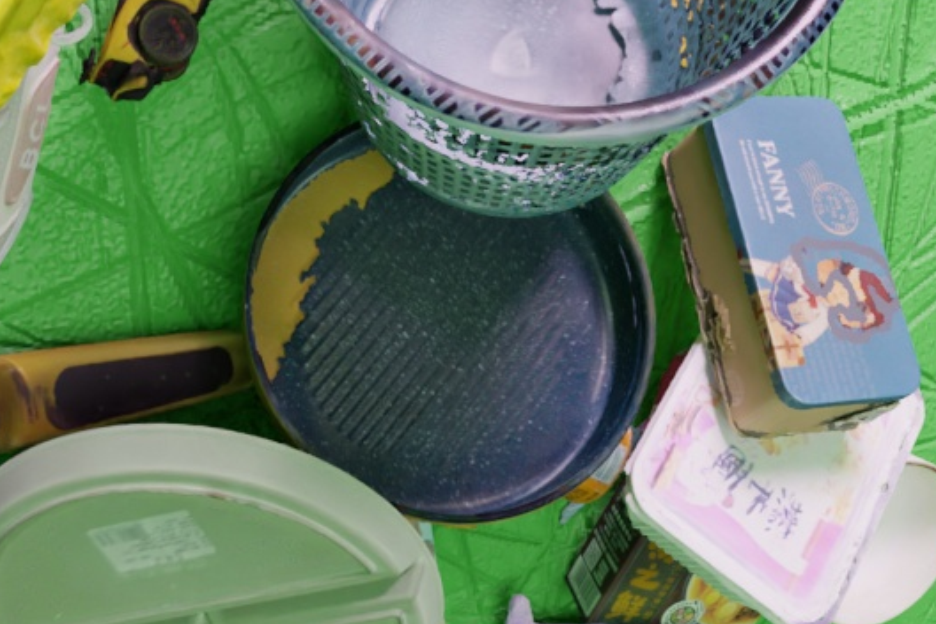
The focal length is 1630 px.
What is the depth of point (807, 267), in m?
0.81
